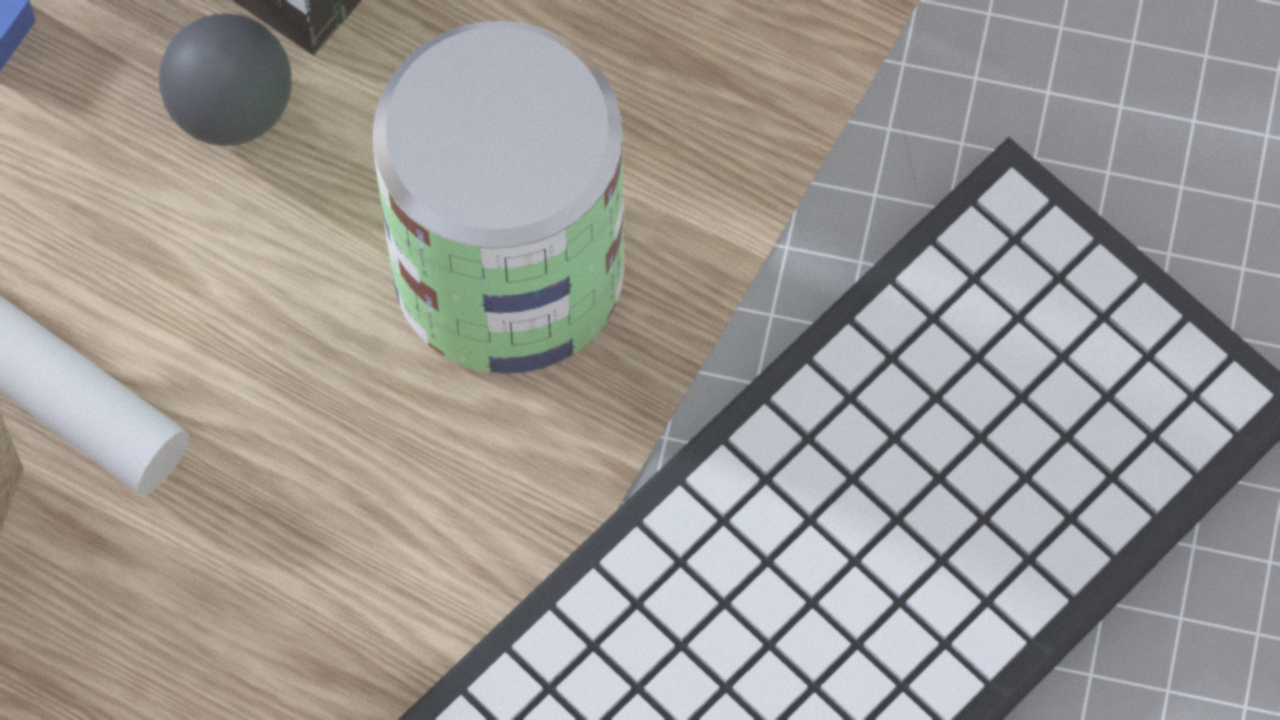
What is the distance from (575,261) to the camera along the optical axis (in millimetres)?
1196

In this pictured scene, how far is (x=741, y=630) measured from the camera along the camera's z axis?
1.216 meters

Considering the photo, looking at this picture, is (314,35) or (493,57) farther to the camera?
(314,35)

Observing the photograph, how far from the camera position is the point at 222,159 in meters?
1.294

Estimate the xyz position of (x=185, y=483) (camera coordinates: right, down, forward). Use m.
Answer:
(-0.143, 0.039, 1.252)

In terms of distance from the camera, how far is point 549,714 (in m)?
1.207

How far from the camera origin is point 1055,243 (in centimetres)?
126.4

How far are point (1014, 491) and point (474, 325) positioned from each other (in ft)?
0.576

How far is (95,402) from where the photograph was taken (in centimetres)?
123.5

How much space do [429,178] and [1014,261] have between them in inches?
8.02

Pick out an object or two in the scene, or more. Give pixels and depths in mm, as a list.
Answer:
- can (502,195): 1168 mm

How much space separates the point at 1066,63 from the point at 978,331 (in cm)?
10.9

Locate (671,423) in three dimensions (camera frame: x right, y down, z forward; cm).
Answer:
(1.0, 2.0, 126.0)

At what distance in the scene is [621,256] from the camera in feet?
4.099

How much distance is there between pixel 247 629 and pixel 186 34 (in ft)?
0.629

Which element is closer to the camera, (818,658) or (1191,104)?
(818,658)

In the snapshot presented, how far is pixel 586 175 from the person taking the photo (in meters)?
1.171
